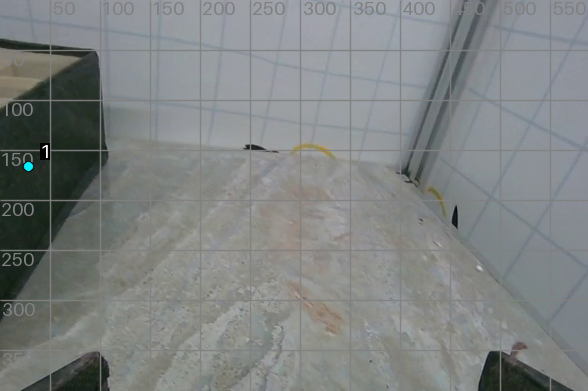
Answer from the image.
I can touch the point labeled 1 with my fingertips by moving seventeen centimetres to the left, one centimetre up and seventeen centimetres forward.
